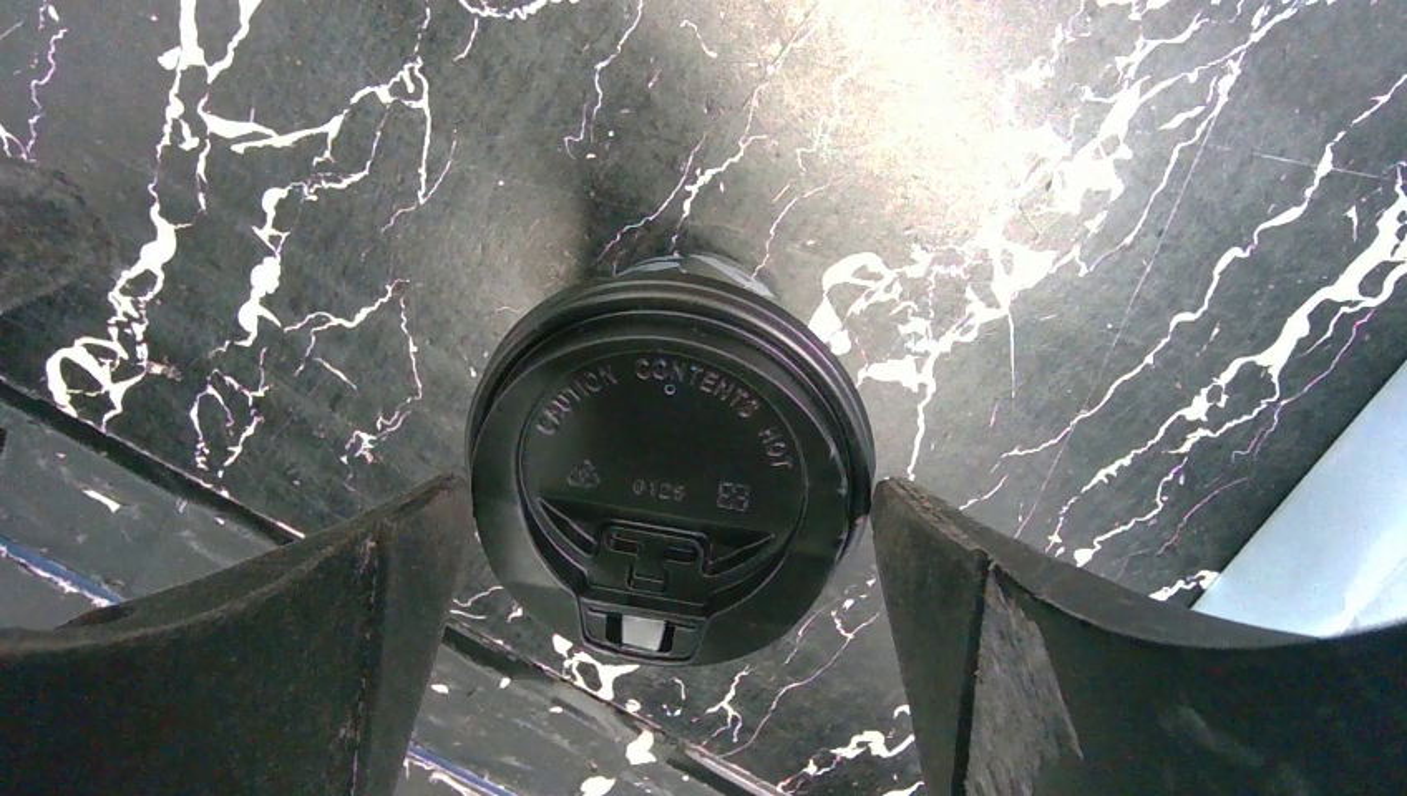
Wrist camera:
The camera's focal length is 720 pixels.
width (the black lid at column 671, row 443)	8 cm
